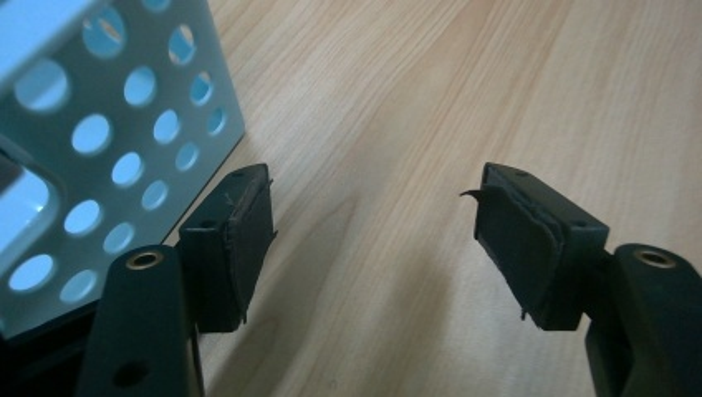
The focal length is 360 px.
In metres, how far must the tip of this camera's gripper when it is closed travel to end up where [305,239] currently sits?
0.030

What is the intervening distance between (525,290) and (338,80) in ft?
0.366

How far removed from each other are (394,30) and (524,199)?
11.8 cm

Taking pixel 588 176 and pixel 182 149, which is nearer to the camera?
pixel 182 149

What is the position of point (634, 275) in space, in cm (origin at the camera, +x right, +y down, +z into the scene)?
(4.9, 1.3, 6.2)

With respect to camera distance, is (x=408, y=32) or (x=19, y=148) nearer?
(x=19, y=148)

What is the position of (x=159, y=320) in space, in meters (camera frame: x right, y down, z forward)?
(-0.029, 0.019, 0.055)

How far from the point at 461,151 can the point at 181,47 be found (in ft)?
0.331

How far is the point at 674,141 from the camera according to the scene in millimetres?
145

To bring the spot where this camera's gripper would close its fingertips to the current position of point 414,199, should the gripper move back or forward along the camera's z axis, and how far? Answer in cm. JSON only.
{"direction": "forward", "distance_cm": 1.9}

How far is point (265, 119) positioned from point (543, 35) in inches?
5.36

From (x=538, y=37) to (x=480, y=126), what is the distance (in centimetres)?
6.4

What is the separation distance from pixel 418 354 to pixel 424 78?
0.110 meters

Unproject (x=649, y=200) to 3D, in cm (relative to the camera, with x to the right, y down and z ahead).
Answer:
(11.1, 0.1, 13.3)

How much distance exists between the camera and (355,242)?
0.123 metres

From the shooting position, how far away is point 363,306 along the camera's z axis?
0.114 meters

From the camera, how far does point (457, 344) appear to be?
0.359 feet

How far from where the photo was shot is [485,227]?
0.099m

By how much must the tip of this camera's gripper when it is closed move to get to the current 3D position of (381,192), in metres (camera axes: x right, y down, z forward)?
(0.001, -0.004, 0.019)

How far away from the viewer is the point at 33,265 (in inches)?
3.02

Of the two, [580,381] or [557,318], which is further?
[580,381]

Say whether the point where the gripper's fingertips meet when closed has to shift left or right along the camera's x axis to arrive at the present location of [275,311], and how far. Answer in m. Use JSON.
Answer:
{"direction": "left", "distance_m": 0.033}

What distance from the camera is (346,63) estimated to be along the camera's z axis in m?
0.158

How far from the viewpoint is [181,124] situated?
0.100m

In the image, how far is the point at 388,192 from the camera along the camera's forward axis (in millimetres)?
131

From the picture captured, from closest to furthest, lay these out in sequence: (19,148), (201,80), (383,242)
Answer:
(19,148)
(201,80)
(383,242)

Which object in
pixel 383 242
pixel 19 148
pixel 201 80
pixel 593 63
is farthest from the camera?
pixel 593 63
